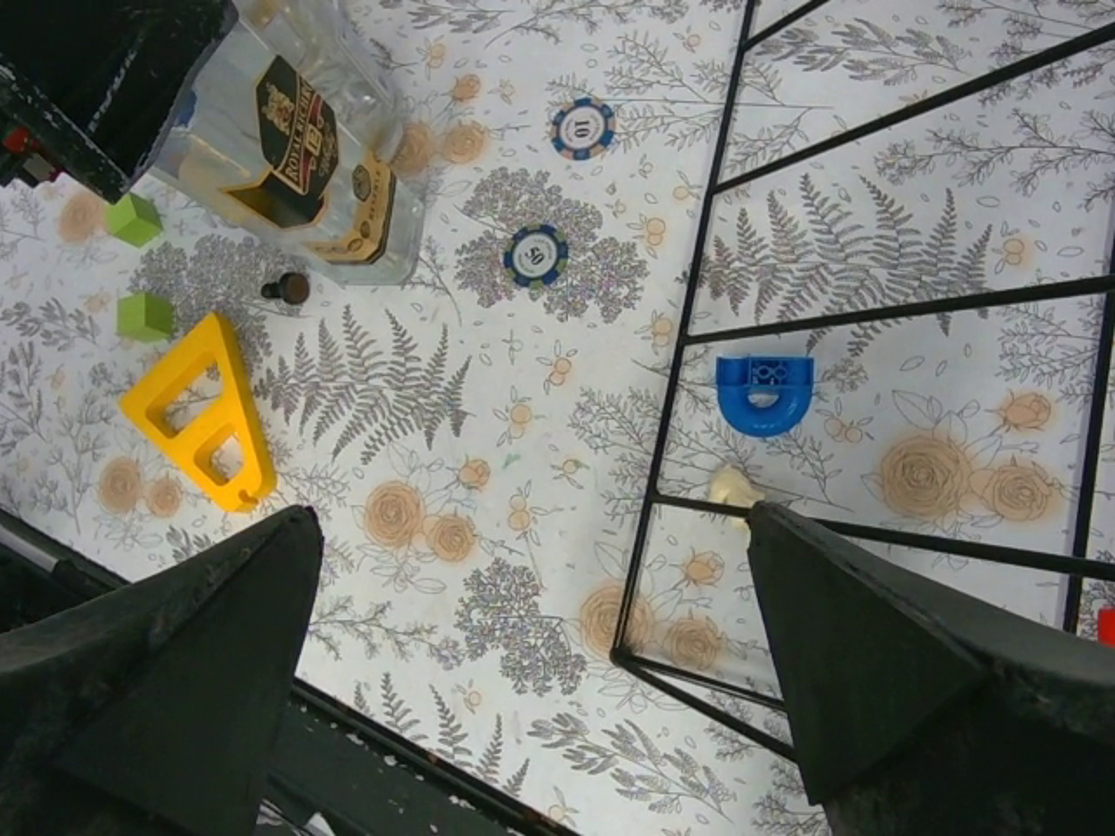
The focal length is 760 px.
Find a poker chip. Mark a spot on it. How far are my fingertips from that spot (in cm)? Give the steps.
Where the fingertips would meet: at (532, 519), depth: about 14.9 cm
Poker chip: at (582, 126), depth: about 45.5 cm
Forward = object depth - fingertip depth = 45.5 - 14.9 = 30.6 cm
Right of the fingertips: about 2.9 cm
Down from the fingertips: about -20.0 cm
Distance = sqrt(forward^2 + right^2 + down^2) = sqrt(30.6^2 + 2.9^2 + (-20.0)^2) = 36.7 cm
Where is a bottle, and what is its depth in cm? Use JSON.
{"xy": [281, 147], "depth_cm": 34.2}
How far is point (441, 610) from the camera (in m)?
0.434
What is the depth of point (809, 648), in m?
0.116
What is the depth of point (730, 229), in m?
0.419
